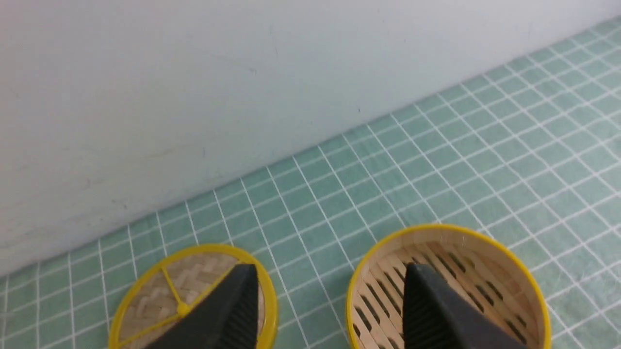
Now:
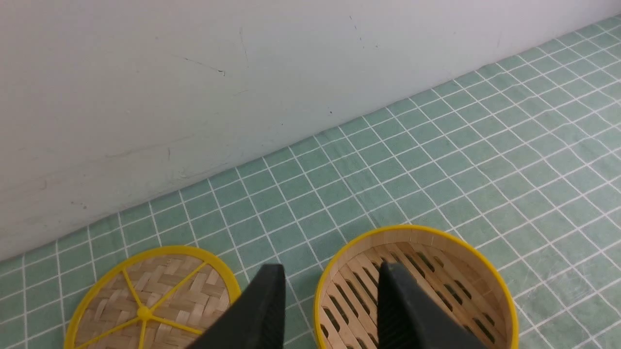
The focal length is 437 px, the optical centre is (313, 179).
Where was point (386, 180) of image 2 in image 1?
[415, 178]
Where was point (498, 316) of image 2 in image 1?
[529, 318]
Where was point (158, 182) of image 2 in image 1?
[192, 183]
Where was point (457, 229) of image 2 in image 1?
[488, 228]
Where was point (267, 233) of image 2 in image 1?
[298, 232]
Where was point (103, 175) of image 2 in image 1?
[141, 177]
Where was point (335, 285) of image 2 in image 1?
[367, 284]
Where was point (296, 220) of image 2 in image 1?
[326, 219]
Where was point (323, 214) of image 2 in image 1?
[353, 213]
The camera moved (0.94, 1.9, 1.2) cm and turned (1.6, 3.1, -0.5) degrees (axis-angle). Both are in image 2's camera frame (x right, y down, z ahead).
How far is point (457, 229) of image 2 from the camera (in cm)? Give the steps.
Same point in image 1: (488, 228)
Lens distortion: small
With the camera's turn undone = (488, 228) rotated by (-1.6, -3.1, 0.5) degrees = (461, 241)
Shift in y = 241 - 229 = 12 px
Pixels from centre = 241 - 179 = 62 px
Depth = (focal length × move down - pixels from centre × move ahead) / shift = (437 × 1.9 - 62 × 1.2) / 12 = (830.3 - 74.4) / 12 = 755.9 / 12 = 63.0 cm
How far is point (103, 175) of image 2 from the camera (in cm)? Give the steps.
Same point in image 1: (141, 177)
Lens distortion: small
With the camera's turn undone = (141, 177) rotated by (-1.6, -3.1, 0.5) degrees = (113, 188)
Shift in y = 188 - 175 = 13 px
Pixels from centre = 188 - 179 = 9 px
Depth = (focal length × move down - pixels from centre × move ahead) / shift = (437 × 1.9 - 9 × 1.2) / 13 = (830.3 - 10.8) / 13 = 819.5 / 13 = 63.0 cm
